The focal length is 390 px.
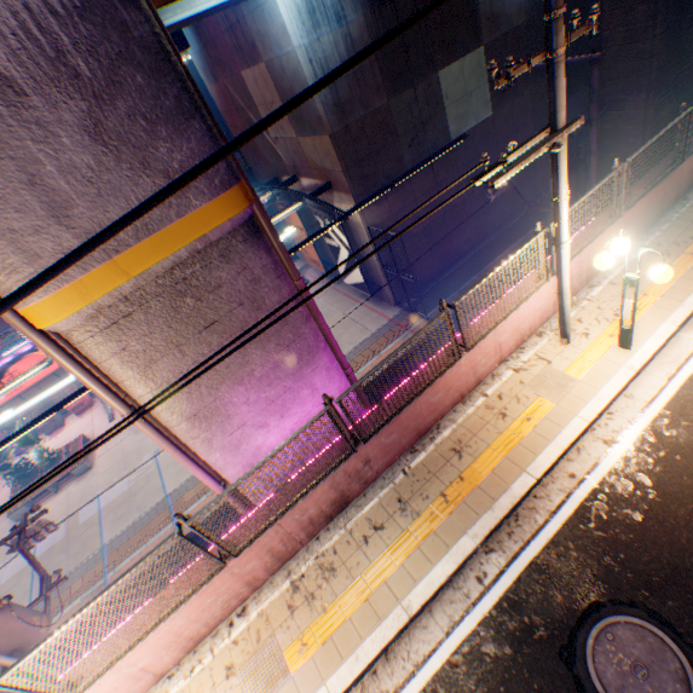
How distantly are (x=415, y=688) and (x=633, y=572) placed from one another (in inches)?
126

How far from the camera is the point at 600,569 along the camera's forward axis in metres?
5.15

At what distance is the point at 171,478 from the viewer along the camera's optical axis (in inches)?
711

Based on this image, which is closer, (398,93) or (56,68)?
(56,68)

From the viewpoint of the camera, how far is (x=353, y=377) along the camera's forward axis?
9.25 m

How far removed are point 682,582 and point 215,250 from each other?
752 centimetres

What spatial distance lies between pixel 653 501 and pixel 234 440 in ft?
21.9

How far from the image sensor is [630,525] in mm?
5341

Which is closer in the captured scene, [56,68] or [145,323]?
[56,68]

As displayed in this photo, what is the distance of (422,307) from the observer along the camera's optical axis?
20.0 m

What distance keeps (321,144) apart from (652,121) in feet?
37.9

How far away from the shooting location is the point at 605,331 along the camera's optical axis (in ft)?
24.5

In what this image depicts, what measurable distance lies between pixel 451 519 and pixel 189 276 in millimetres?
5447

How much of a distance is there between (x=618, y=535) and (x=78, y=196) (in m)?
8.21

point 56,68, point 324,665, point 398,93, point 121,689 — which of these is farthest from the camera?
point 398,93

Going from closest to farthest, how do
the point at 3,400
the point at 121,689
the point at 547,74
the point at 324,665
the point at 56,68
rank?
the point at 56,68 < the point at 547,74 < the point at 324,665 < the point at 121,689 < the point at 3,400

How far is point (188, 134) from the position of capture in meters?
4.88

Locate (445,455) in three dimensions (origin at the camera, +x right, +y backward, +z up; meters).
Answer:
(1.80, -6.95, -1.95)

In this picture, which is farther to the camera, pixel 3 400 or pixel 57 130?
pixel 3 400

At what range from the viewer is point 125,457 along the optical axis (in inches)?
804

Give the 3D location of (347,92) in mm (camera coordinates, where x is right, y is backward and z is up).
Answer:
(75, -15109, 10085)

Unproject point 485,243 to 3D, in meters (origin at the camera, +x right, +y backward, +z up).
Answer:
(8.11, -22.01, 5.99)

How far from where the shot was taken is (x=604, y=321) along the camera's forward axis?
7681mm
